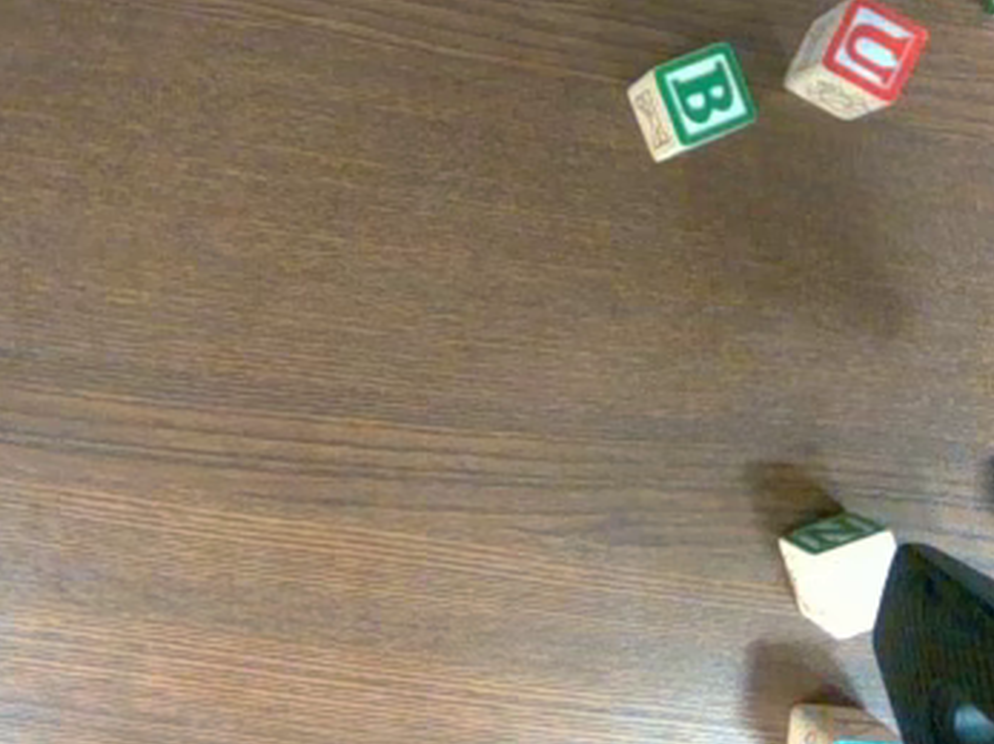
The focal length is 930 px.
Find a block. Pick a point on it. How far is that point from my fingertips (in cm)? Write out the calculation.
Where the fingertips would meet: pixel (419, 602), depth ≈ 9.5 cm
Block: pixel (691, 98), depth ≈ 31.9 cm
Ahead = object depth - fingertip depth = 31.9 - 9.5 = 22.4 cm
Right of the fingertips ≈ 9.1 cm
Down from the fingertips ≈ -9.4 cm
Straight-line distance = √(ahead² + right² + down²) = √(22.4² + 9.1² + (-9.4)²) = 25.9 cm
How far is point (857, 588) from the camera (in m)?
0.32
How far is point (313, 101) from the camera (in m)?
0.34
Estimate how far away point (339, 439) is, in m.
0.34
